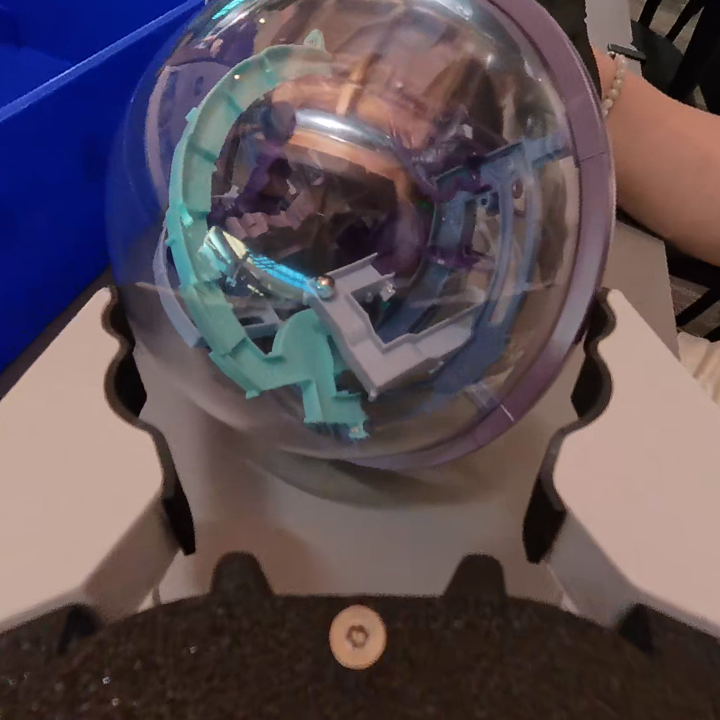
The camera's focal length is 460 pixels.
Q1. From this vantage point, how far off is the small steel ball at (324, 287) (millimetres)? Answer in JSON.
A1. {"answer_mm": 109}

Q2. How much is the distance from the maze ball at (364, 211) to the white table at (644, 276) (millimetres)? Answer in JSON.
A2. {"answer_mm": 272}

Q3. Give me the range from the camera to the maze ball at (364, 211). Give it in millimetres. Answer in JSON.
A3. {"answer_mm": 108}

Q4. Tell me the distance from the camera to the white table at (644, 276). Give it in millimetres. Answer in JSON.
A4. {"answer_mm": 303}

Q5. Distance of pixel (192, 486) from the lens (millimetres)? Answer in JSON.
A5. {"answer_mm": 188}

